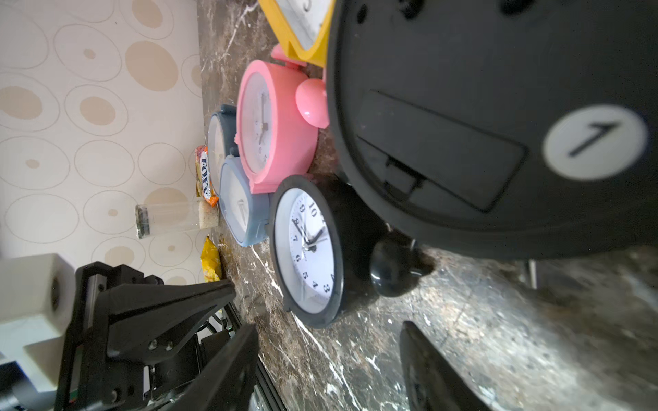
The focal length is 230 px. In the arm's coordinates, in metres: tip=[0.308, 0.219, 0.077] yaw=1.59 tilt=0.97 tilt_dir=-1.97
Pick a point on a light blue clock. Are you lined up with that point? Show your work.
Light blue clock: pixel (250, 210)
Spot straight below the gripper: (407, 294)
Error right in the image ≈ -0.181 m
Error up in the image ≈ 0.024 m
Image right, in the arm's axes = (cos(yaw), sin(yaw)) = (cos(1.59), sin(1.59)) = (-0.019, 1.000)
Image up, in the arm's axes = (-sin(yaw), cos(yaw)) = (-1.000, -0.019)
Move = error right × image right + error up × image up = -0.181 × (-0.019, 1.000) + 0.024 × (-1.000, -0.019) = (-0.021, -0.181) m
Target = tip + move = (0.308, 0.219) + (-0.021, -0.181) = (0.287, 0.038) m
Length of the move = √((-0.021)² + (-0.181)²) = 0.182 m
Lined up (within 0.02 m)? 0.182 ≥ 0.02, so no
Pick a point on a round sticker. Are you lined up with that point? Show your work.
Round sticker: pixel (595, 143)
Spot straight below the gripper: (407, 294)
Error right in the image ≈ 0.065 m
Error up in the image ≈ 0.068 m
Image right, in the arm's axes = (cos(yaw), sin(yaw)) = (cos(1.59), sin(1.59)) = (-0.019, 1.000)
Image up, in the arm's axes = (-sin(yaw), cos(yaw)) = (-1.000, -0.019)
Move = error right × image right + error up × image up = 0.065 × (-0.019, 1.000) + 0.068 × (-1.000, -0.019) = (-0.069, 0.064) m
Target = tip + move = (0.308, 0.219) + (-0.069, 0.064) = (0.239, 0.283) m
Length of the move = √((-0.069)² + 0.064²) = 0.094 m
Lined up (within 0.02 m)? 0.094 ≥ 0.02, so no
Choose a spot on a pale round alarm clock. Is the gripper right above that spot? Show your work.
Pale round alarm clock: pixel (275, 136)
Spot straight below the gripper: (407, 294)
Error right in the image ≈ -0.104 m
Error up in the image ≈ 0.089 m
Image right, in the arm's axes = (cos(yaw), sin(yaw)) = (cos(1.59), sin(1.59)) = (-0.019, 1.000)
Image up, in the arm's axes = (-sin(yaw), cos(yaw)) = (-1.000, -0.019)
Move = error right × image right + error up × image up = -0.104 × (-0.019, 1.000) + 0.089 × (-1.000, -0.019) = (-0.087, -0.106) m
Target = tip + move = (0.308, 0.219) + (-0.087, -0.106) = (0.221, 0.113) m
Length of the move = √((-0.087)² + (-0.106)²) = 0.137 m
Lined up (within 0.02 m)? 0.137 ≥ 0.02, so no
